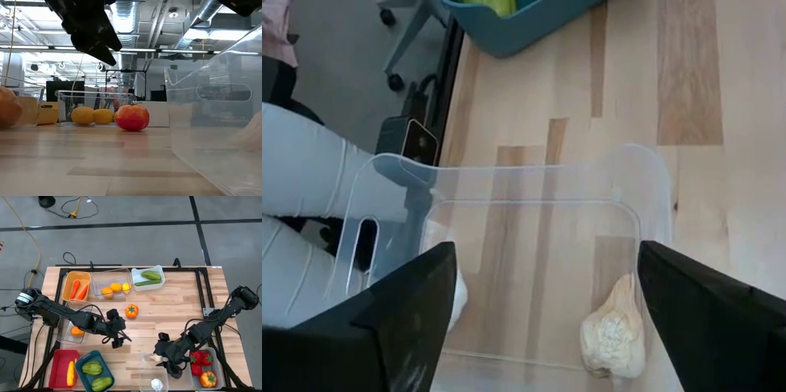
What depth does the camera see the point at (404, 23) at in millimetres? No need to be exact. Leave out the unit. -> 1632
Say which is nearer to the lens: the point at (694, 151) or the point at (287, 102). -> point at (694, 151)
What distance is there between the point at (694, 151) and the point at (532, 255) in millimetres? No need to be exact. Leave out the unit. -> 147
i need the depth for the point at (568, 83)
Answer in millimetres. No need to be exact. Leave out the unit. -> 316
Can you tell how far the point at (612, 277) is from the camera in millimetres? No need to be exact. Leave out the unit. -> 256
